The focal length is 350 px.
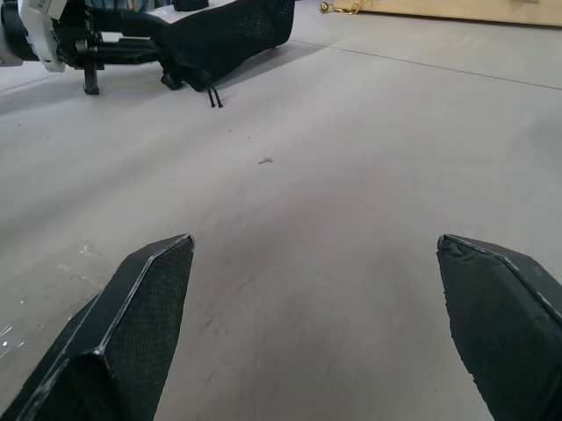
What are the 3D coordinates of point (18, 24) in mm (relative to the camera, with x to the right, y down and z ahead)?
(-210, -152, 279)

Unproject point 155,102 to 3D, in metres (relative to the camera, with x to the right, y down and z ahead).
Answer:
(-0.103, -0.093, 0.295)

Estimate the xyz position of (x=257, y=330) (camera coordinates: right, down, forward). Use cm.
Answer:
(-0.7, 4.3, 12.5)

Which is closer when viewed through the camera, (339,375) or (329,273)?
(339,375)

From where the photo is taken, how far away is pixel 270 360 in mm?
116

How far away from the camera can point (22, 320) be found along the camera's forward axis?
13.5cm

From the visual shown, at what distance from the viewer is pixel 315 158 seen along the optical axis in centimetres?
20.5

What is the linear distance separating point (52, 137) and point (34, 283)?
15.8 centimetres

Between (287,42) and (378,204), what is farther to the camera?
(287,42)

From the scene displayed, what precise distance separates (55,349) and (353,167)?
0.544 feet

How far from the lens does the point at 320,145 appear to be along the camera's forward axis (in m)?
0.216

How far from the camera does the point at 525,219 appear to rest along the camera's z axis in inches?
6.05

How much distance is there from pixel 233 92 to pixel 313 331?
0.752 feet

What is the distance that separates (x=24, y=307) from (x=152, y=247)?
97 mm

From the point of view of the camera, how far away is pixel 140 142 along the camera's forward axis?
0.792 feet

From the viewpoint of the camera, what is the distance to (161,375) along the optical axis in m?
0.073

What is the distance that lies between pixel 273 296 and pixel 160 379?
0.067m

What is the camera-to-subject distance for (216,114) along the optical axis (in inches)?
10.43

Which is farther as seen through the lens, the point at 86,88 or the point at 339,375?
the point at 86,88

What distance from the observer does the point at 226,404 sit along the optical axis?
0.344 ft

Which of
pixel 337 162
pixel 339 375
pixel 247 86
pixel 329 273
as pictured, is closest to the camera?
pixel 339 375

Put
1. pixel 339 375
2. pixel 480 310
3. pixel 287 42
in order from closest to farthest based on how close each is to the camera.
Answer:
pixel 480 310, pixel 339 375, pixel 287 42

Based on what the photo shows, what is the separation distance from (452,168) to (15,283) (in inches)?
8.61
